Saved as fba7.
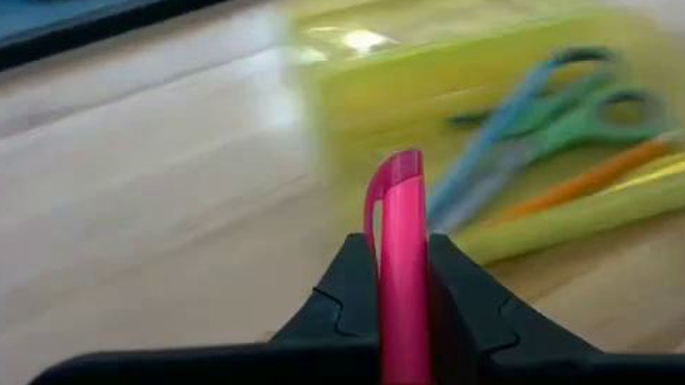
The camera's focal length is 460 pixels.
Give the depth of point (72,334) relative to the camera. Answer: 0.225 m
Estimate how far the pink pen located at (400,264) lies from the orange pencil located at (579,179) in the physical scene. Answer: 0.177 m
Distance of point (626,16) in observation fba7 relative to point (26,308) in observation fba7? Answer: 0.378 m
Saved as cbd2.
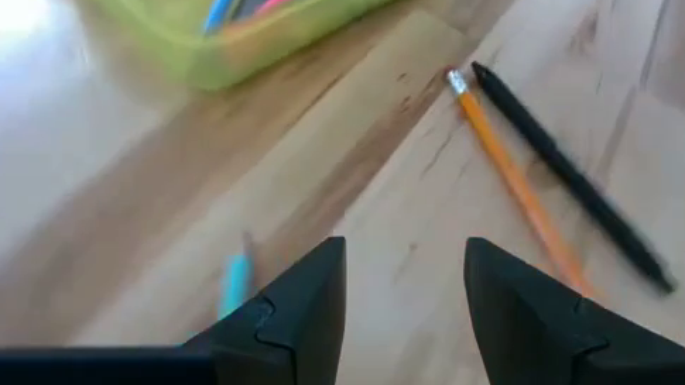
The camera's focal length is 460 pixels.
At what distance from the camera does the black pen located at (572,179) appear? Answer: 0.214 m
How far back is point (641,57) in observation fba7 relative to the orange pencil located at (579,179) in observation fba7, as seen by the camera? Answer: 0.042 m
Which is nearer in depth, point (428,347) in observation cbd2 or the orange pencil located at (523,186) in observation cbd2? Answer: Point (428,347) in observation cbd2
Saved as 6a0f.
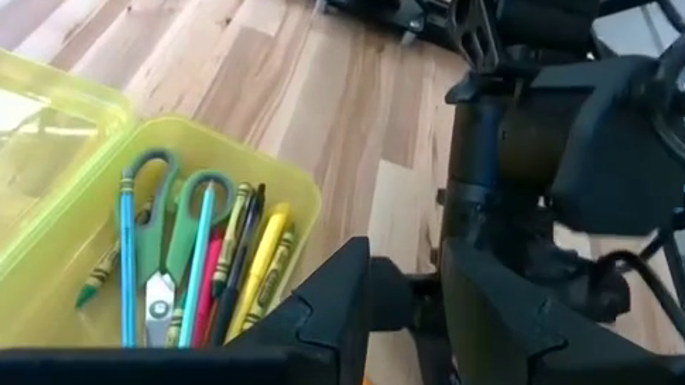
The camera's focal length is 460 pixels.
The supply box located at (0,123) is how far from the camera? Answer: 0.332 m
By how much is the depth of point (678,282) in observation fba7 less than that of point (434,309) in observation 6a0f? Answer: 0.079 m
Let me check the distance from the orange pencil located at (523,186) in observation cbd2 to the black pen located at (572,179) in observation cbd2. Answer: 0.026 m
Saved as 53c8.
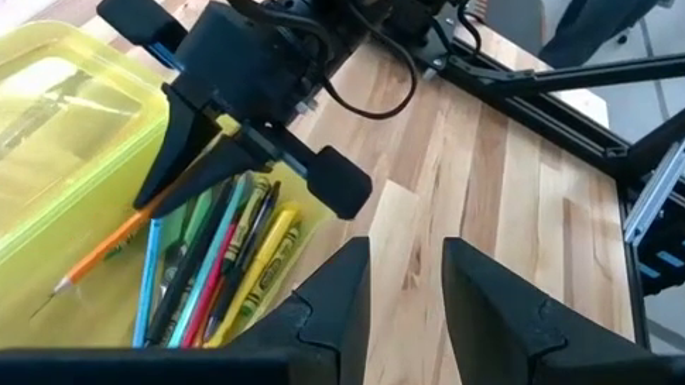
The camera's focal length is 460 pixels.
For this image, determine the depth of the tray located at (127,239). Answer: 0.325 m
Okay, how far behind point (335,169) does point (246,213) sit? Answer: 0.095 m
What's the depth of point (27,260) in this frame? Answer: 0.286 m
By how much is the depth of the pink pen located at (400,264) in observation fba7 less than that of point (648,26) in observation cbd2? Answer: 0.210 m
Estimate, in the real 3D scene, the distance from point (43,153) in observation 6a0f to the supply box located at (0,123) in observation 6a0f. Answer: 0.037 m
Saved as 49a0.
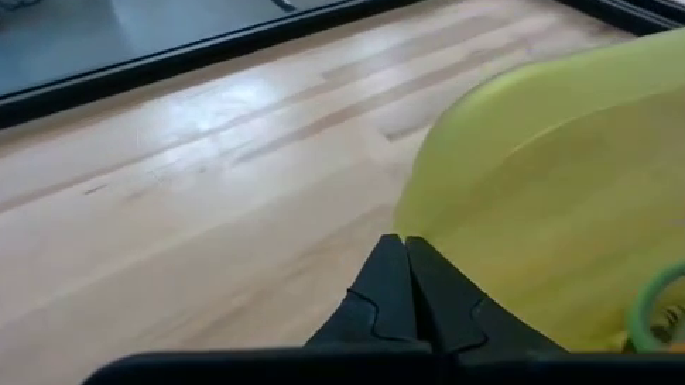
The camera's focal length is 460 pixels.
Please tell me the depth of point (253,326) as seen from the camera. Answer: 0.247 m
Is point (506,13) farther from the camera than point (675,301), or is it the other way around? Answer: Point (506,13)
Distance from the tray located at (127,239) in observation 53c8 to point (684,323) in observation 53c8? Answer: 2.391 m
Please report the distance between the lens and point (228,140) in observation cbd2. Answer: 0.202 m
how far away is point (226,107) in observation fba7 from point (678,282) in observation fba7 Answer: 0.280 m
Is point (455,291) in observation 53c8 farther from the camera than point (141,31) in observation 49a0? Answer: Nope
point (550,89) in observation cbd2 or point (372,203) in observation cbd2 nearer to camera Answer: Point (372,203) in observation cbd2
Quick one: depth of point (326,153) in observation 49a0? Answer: 0.342 m
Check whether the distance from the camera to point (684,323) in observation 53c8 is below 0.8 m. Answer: Nope
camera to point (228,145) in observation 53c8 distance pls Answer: 0.271 m
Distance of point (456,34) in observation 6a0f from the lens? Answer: 0.267 m
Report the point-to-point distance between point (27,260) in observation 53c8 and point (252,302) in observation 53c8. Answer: 0.138 m
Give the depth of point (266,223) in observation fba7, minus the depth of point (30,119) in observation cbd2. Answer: 0.058 m
